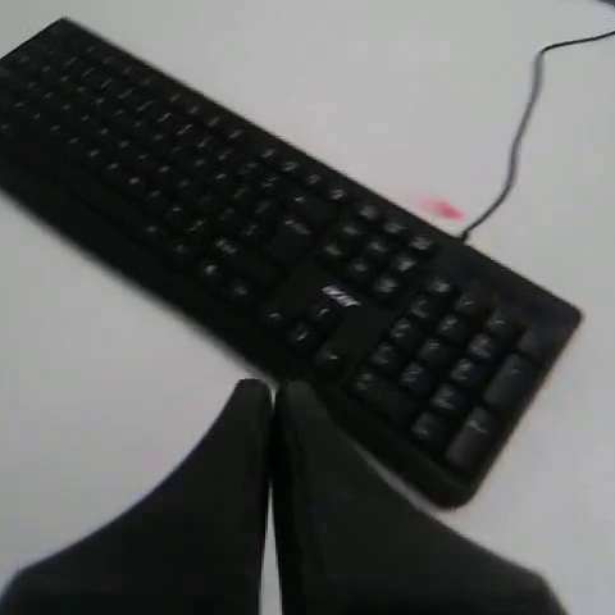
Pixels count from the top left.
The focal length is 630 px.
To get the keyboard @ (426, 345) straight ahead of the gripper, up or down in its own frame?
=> down
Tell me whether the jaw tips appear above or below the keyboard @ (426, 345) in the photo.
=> below
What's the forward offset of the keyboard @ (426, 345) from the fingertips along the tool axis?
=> approx. 212 mm
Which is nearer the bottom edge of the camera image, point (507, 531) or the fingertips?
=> point (507, 531)
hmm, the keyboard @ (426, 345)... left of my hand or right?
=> right
